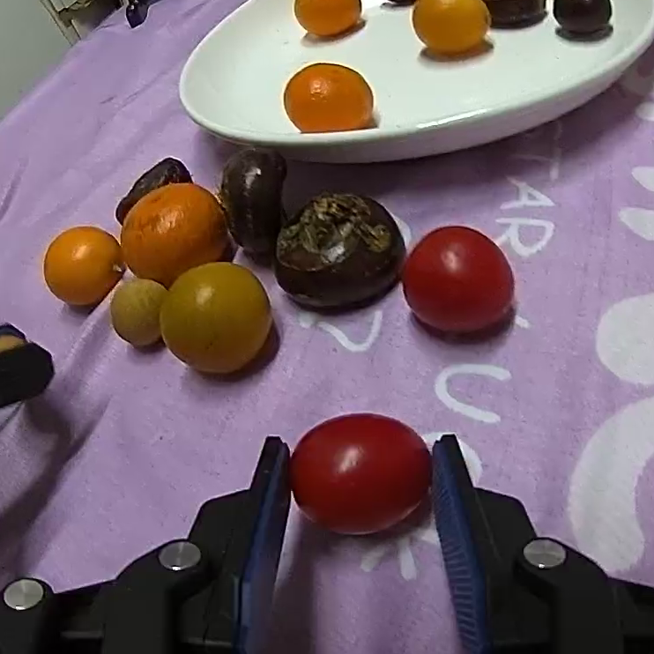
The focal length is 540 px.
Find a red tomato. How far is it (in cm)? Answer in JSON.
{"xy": [360, 473], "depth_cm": 11.3}
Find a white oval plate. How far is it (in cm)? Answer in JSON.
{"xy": [531, 76], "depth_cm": 22.5}
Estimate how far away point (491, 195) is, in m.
0.20
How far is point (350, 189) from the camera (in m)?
0.22
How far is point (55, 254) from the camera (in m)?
0.21
